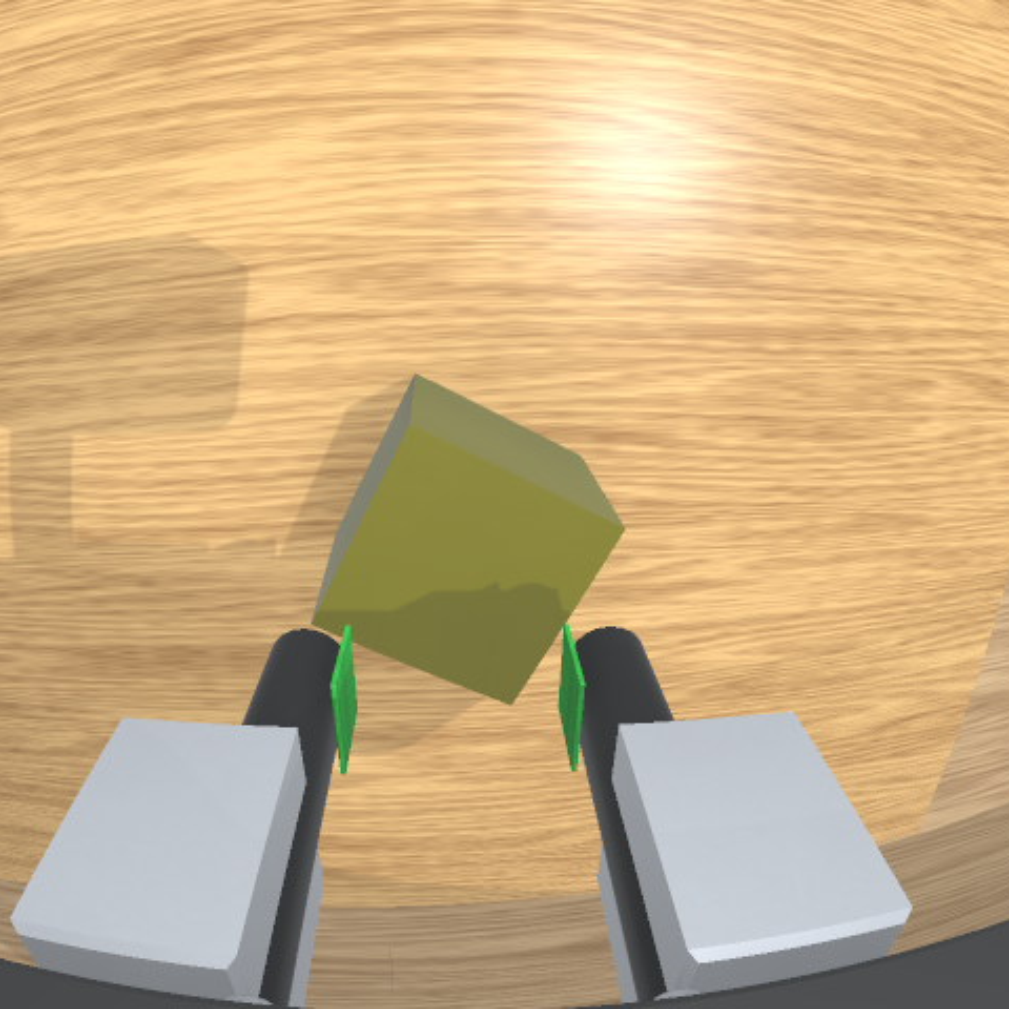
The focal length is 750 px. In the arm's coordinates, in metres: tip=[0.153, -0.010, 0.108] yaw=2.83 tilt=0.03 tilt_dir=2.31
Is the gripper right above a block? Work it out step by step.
Block: at (465, 545)
Going straight down, the gripper lands at: (452, 594)
Offset right in the picture ≈ 0.003 m
Offset up in the picture ≈ 0.010 m
Picture right, in the arm's axes = (cos(yaw), sin(yaw)) = (cos(2.83), sin(2.83)) = (-0.952, 0.307)
Picture up, in the arm's axes = (-sin(yaw), cos(yaw)) = (-0.307, -0.952)
Move = offset right × picture right + offset up × picture up = 0.003 × (-0.952, 0.307) + 0.010 × (-0.307, -0.952) = (-0.006, -0.009) m
New position = tip + move = (0.153, -0.010) + (-0.006, -0.009) = (0.147, -0.019) m
Distance to move = √((-0.006)² + (-0.009)²) = 0.011 m
Lined up (within 0.02 m)? 0.011 < 0.02, so yes
